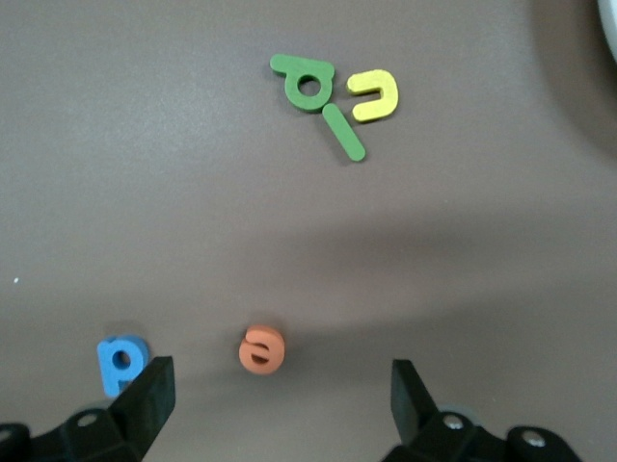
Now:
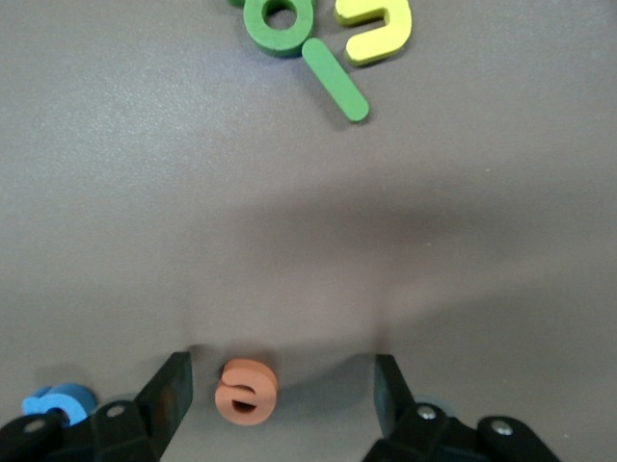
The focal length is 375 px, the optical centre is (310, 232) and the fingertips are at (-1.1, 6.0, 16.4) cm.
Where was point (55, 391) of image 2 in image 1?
[121, 338]
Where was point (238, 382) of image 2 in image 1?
[257, 341]
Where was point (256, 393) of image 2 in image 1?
[270, 351]
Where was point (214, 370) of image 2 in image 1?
[239, 332]
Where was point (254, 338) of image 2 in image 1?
[271, 310]
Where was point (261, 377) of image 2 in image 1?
[274, 339]
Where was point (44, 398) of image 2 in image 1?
[114, 343]
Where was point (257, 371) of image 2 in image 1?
[272, 334]
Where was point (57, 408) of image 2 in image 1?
[121, 351]
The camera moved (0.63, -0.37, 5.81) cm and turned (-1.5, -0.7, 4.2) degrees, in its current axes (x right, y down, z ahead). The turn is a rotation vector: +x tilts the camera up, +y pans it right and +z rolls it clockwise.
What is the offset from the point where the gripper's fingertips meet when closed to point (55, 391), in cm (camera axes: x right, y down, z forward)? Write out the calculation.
In image 1: (121, 338)
Lens distortion: small
Corrected for the turn = (121, 338) rotated by (1.5, 0.7, -4.2) degrees = (136, 340)
Shift in x = 136 - 55 = 81 px
Pixels from centre = 136 - 310 = -174 px
Depth = (focal length × move right - pixels from centre × move ahead) / shift = (375 × 0.63 - (-174) × 5.81) / 81 = (236.25 - (-1010.94)) / 81 = 1247.19 / 81 = 15.4 cm
Right of the camera ≈ -10.7 cm
Down from the camera ≈ 6.6 cm
From the fingertips = (right, down, depth) - fingertips = (-10.7, 6.6, 15.4) - (-1.1, 6.0, 16.4) = (-9.6, 0.6, -1.0) cm
Between the fingers? no
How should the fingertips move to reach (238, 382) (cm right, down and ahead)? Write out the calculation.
In image 1: (257, 341)
Lens distortion: small
Corrected for the turn = (257, 341) rotated by (1.5, 0.7, -4.2) degrees = (270, 334)
Shift in y = 334 - 382 = -48 px
Pixels from centre = 334 - 232 = 102 px
Depth = (focal length × move down - pixels from centre × move ahead) / shift = (375 × (-0.37) - 102 × 5.81) / (-48) = (-138.75 - 592.62) / (-48) = -731.37 / (-48) = 15.2 cm
Right of the camera = (x - centre x) × depth / focal length = (238 - 310) × 15.2 / 375 = -2.9 cm
Down from the camera = (y - centre y) × depth / focal length = (382 - 232) × 15.2 / 375 = 6.1 cm
From the fingertips = (right, down, depth) - fingertips = (-2.9, 6.1, 15.2) - (-1.1, 6.0, 16.4) = (-1.8, 0.1, -1.2) cm
Between the fingers? yes
